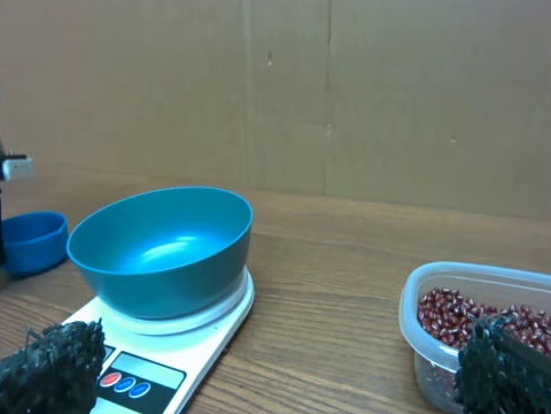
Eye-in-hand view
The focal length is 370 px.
Query: How much more must the gripper move forward for its fingers to be level with the white square scale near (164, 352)?
Result: ~160 millimeters.
Query: Which way is the white square scale from the fingertips, left or right, and how far?
Result: Left 104 millimeters.
